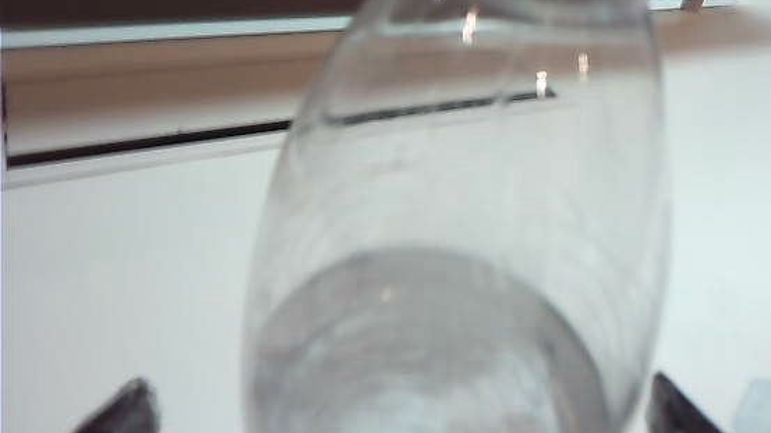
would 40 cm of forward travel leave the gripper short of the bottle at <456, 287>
No
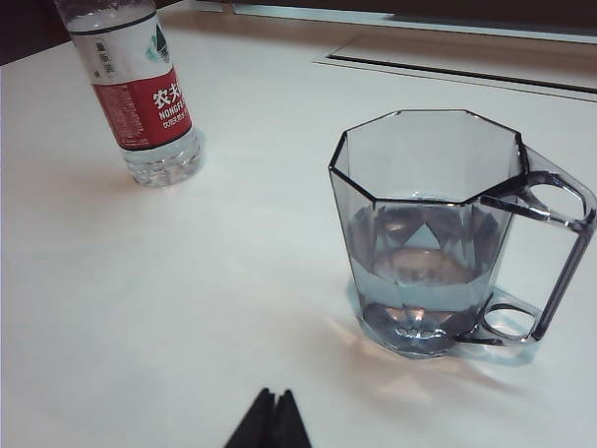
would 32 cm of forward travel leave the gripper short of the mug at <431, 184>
No
